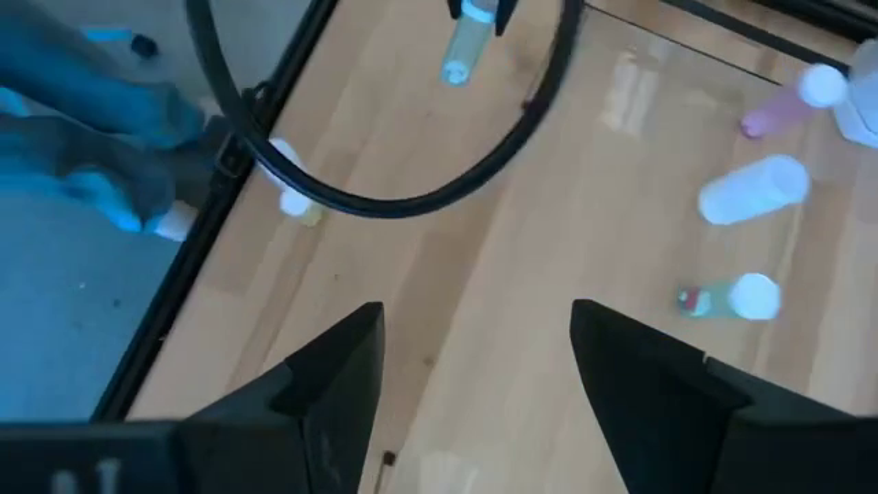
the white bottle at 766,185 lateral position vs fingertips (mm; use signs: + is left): -188
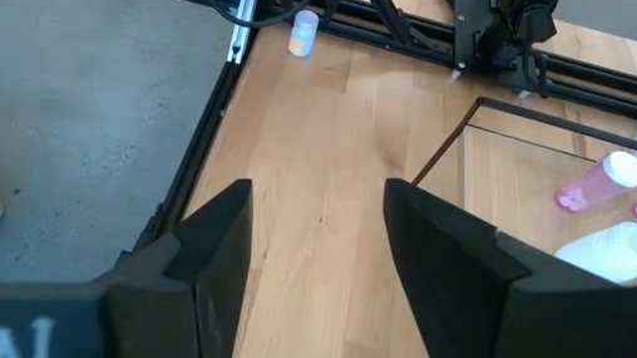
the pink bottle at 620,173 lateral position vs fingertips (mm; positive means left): -232
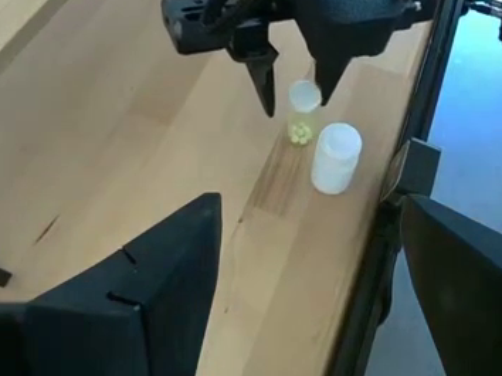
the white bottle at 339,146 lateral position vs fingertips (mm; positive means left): -39
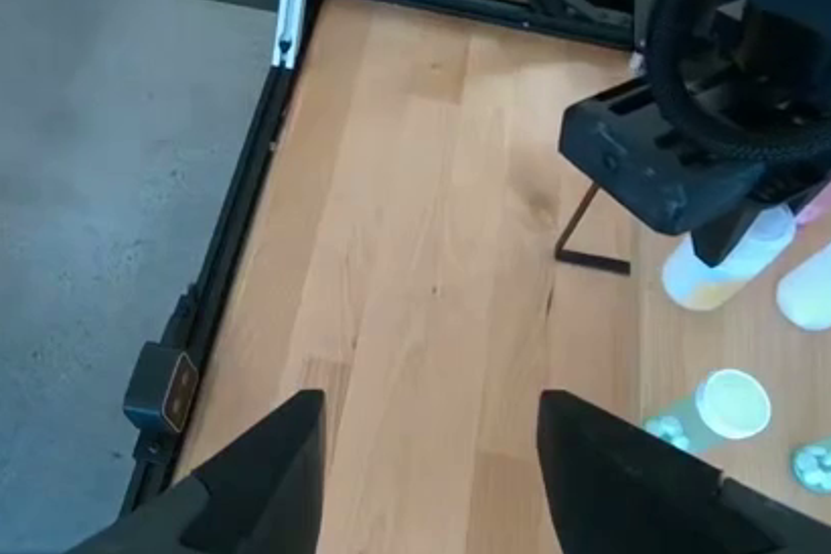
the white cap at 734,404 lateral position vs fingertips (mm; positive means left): -131
